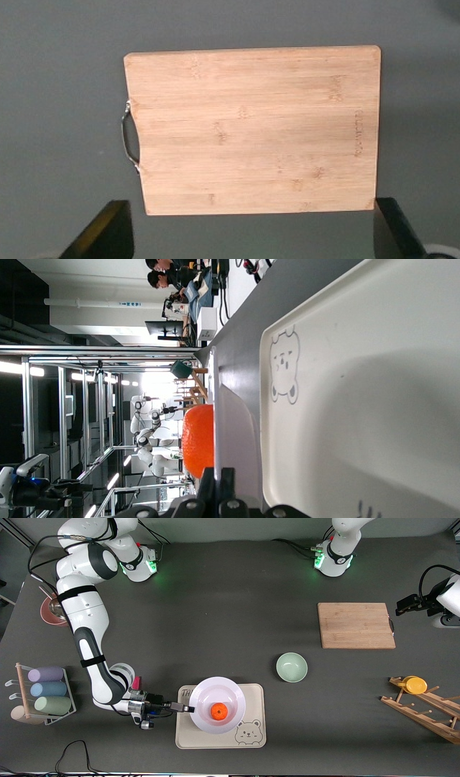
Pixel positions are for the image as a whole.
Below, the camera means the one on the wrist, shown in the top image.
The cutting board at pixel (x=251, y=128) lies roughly forty centimetres from the fingertips.
